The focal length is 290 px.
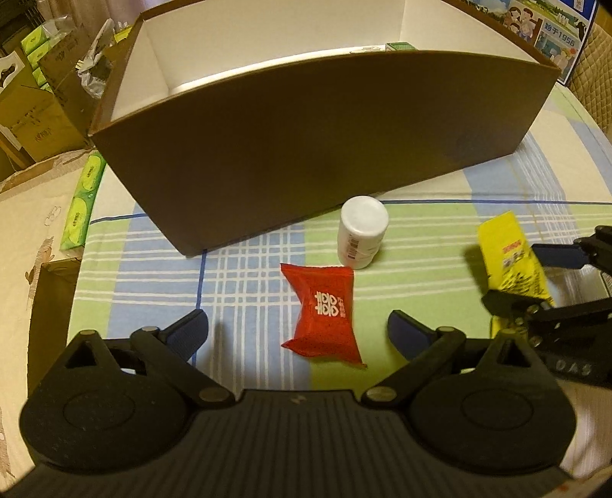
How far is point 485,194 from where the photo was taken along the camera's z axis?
21.5cm

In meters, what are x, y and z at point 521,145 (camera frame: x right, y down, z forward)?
(0.256, -0.116, 0.244)

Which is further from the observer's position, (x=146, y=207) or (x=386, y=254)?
(x=386, y=254)

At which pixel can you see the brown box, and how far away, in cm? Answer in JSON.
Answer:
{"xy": [306, 126], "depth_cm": 13.1}

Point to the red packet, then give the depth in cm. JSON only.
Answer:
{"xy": [324, 310], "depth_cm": 15.0}

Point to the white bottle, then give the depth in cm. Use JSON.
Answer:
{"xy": [361, 230], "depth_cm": 15.0}

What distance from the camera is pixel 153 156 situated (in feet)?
0.367

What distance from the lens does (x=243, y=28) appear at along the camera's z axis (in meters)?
0.260

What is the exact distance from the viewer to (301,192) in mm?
178

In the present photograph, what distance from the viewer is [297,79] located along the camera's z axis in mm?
106

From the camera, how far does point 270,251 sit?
0.650 ft

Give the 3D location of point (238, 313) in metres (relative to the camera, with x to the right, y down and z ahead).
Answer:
(-0.040, 0.044, 0.178)

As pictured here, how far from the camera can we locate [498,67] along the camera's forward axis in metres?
0.124

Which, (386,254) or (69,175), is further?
(69,175)

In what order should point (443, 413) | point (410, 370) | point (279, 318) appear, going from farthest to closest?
point (279, 318)
point (410, 370)
point (443, 413)

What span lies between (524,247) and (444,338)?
11.3cm

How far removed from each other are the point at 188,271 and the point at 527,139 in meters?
0.393

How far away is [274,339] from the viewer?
17.0 centimetres

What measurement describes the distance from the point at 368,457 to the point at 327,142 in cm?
14.1

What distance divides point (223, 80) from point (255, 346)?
0.479 feet
